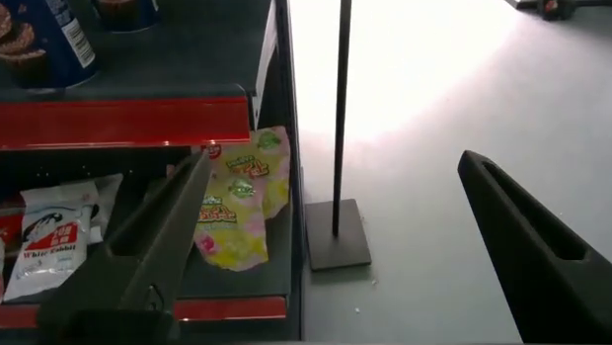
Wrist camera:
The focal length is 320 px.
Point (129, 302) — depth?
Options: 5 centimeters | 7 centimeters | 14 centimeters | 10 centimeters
7 centimeters
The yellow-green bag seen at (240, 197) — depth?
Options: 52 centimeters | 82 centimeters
52 centimeters
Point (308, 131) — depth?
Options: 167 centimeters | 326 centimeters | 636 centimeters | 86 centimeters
167 centimeters
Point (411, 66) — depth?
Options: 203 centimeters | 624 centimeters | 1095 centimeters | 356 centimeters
203 centimeters
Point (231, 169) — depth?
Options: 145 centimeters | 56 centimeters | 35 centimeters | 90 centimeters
56 centimeters
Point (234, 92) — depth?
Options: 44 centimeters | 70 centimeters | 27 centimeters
27 centimeters
